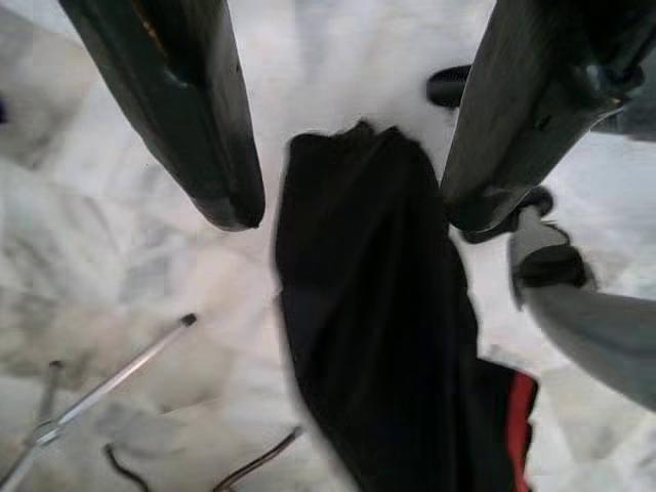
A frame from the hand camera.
pixel (203,289) range from camera: 98.8cm
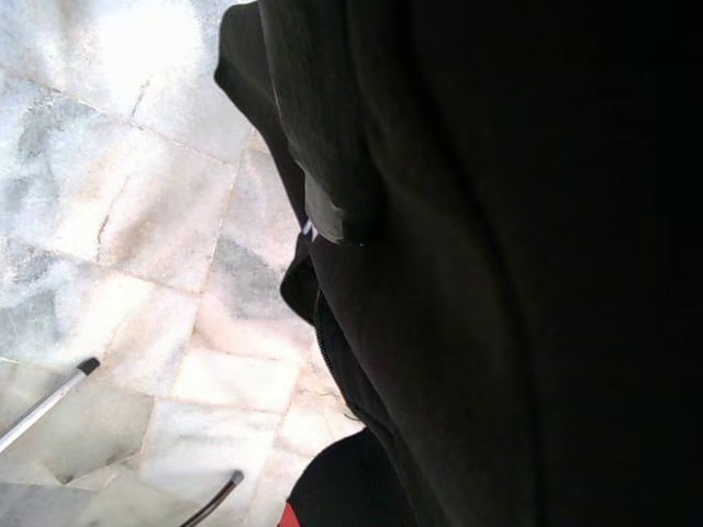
pixel (534,87) range from camera: 7.5cm
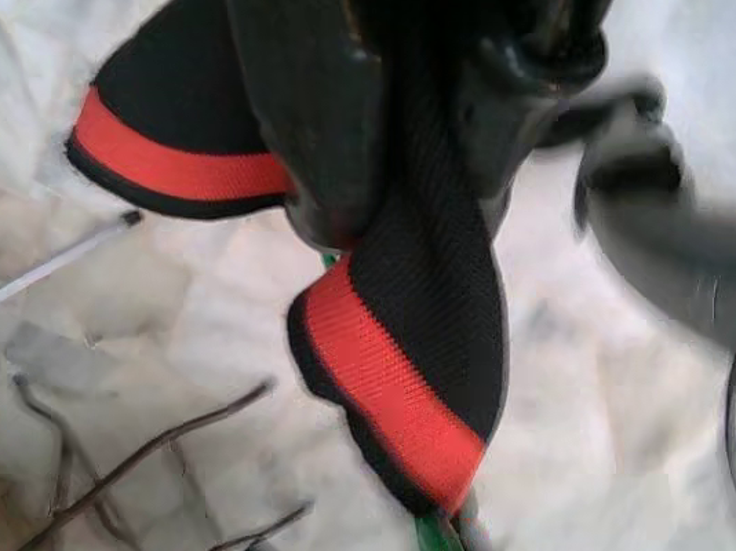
pixel (645,285) range from camera: 40.5cm
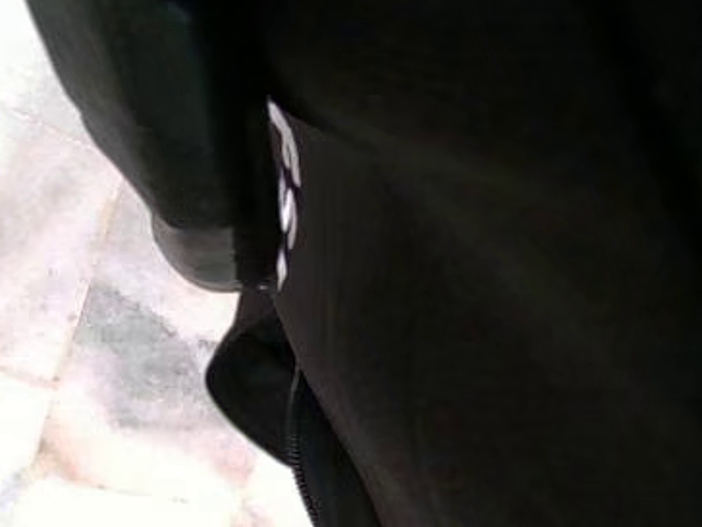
pixel (224,477) range from camera: 93.4cm
